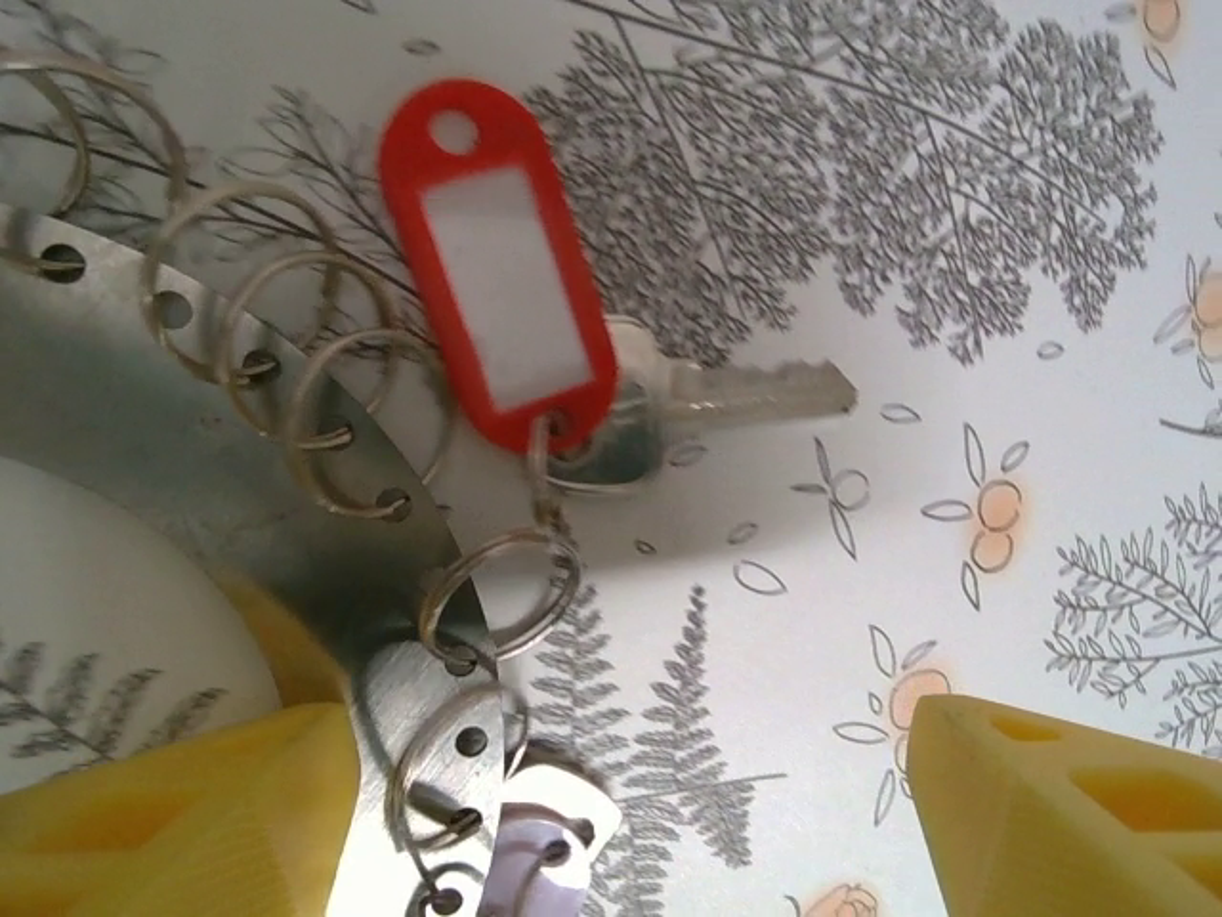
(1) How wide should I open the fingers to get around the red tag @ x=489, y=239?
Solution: 0.022 m.
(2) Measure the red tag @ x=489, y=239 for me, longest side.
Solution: 0.049 m.
